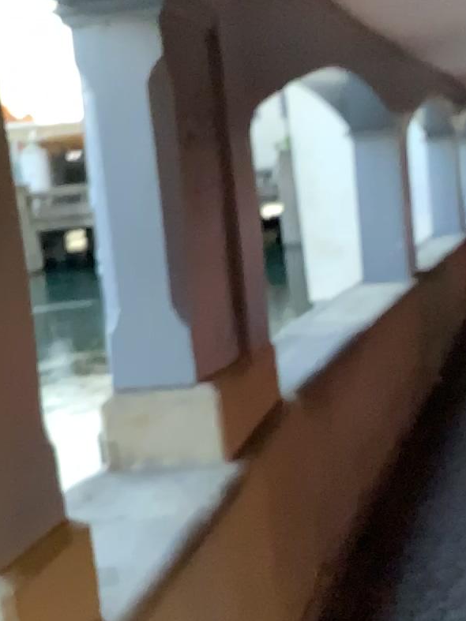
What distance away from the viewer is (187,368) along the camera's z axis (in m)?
3.21

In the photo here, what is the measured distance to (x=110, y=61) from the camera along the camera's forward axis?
297 centimetres

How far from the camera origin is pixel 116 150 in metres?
3.01

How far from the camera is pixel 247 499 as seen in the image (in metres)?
3.11

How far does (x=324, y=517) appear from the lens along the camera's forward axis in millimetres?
4202

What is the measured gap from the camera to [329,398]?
458cm
